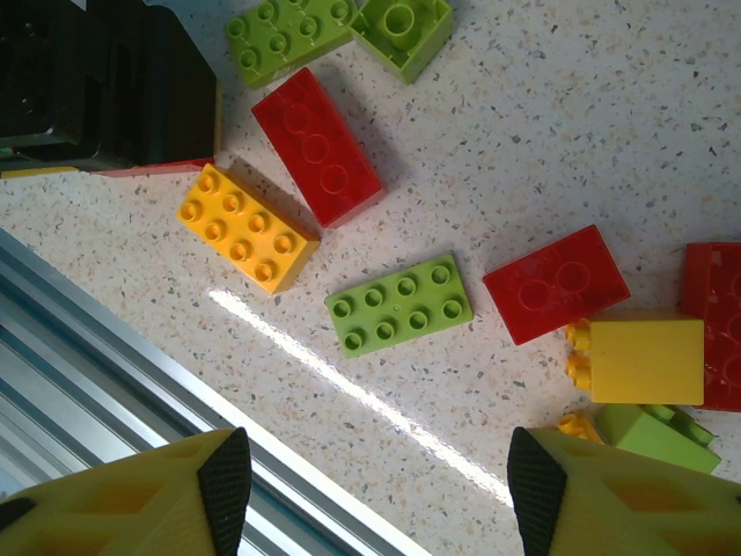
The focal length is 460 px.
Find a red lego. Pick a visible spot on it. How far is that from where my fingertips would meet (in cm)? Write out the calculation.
Where the fingertips would meet: at (378, 451), depth ≈ 9.3 cm
Red lego: at (299, 118), depth ≈ 20.0 cm
Forward = object depth - fingertip depth = 20.0 - 9.3 = 10.7 cm
Right of the fingertips ≈ -3.4 cm
Down from the fingertips ≈ -10.7 cm
Straight-line distance = sqrt(forward^2 + right^2 + down^2) = sqrt(10.7^2 + (-3.4)^2 + (-10.7)^2) = 15.5 cm
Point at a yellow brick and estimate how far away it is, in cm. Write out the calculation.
Position in the image: (227, 214)
Opposite edges: (192, 189), (299, 270)
Size in the image = sqrt((299 - 192)^2 + (270 - 189)^2) = 134 px
Real size ≈ 6.4 cm
Distance = focal length * real size / size in the image = 460 * 6.4 / 134 = 22.0 cm
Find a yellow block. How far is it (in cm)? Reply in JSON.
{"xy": [633, 356], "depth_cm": 16.7}
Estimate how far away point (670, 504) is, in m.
0.07
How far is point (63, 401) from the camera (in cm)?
27.1
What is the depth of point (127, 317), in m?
0.25
